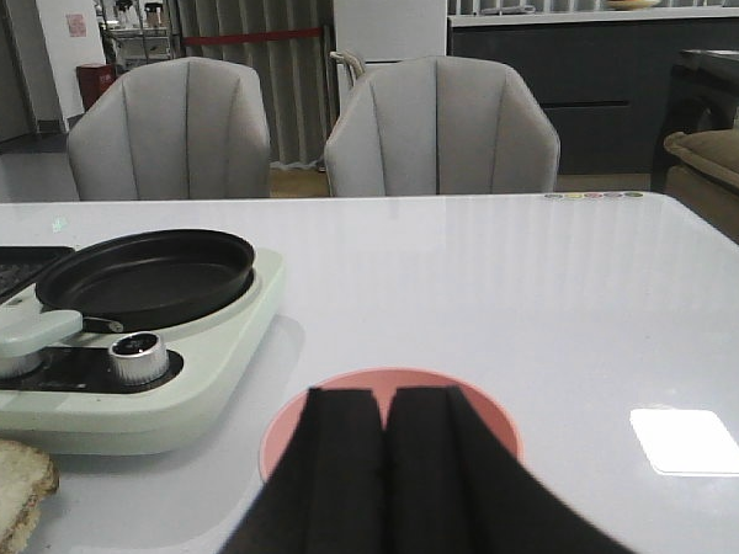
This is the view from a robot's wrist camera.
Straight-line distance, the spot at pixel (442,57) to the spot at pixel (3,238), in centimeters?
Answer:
About 93.6 cm, straight-line.
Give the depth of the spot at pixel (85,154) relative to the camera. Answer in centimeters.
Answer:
Its depth is about 138.8 cm.
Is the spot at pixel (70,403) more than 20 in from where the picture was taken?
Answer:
no
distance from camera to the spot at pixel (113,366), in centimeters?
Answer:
That's 37.6 cm.
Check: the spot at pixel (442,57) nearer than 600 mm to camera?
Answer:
no
